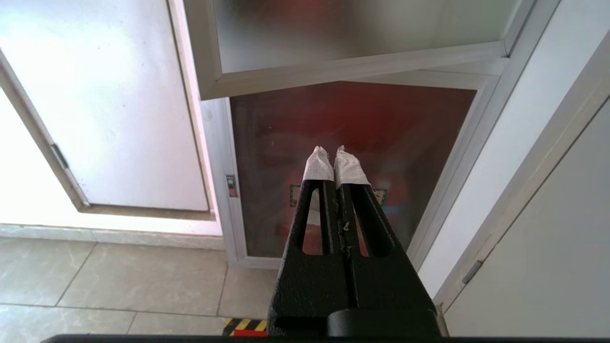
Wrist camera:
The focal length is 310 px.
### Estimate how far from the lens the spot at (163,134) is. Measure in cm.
103.2 centimeters

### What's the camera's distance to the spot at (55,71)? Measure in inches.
35.4 inches

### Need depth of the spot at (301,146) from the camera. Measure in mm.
777 millimeters

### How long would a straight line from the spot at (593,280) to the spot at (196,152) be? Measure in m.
1.056 meters

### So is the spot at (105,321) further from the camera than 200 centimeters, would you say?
no

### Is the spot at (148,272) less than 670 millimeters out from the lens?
no

